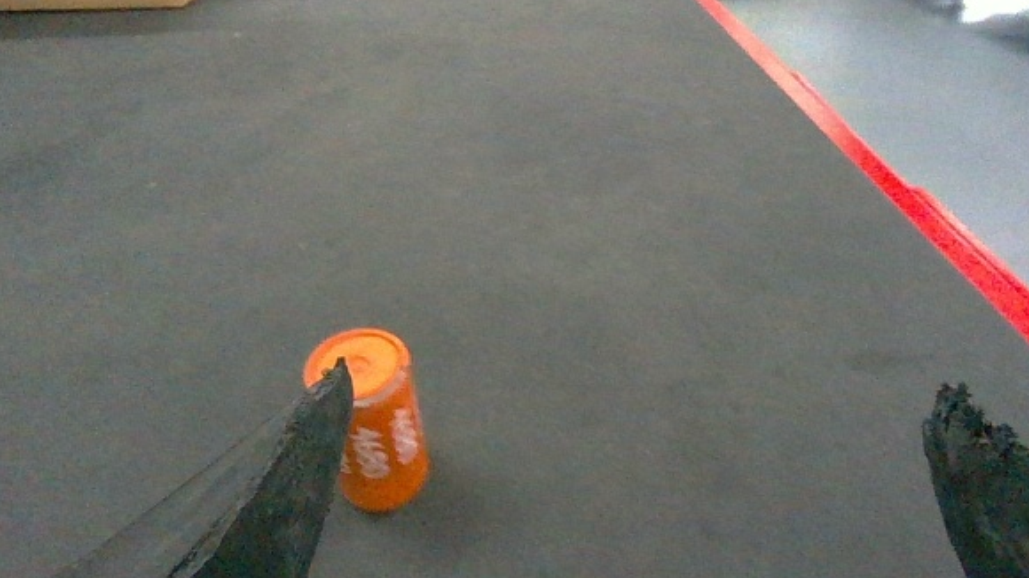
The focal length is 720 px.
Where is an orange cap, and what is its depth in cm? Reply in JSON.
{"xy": [373, 419], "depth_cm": 30.7}
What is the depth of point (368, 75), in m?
0.833
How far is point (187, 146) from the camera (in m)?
0.681
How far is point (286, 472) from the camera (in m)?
0.082
